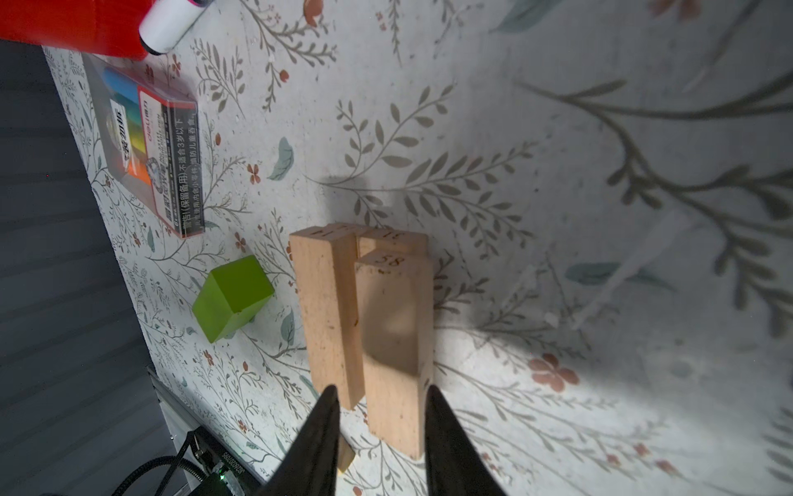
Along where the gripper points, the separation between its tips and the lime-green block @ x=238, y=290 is 0.082 metres.
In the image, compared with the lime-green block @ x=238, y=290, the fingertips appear lower.
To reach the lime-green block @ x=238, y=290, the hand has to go left.
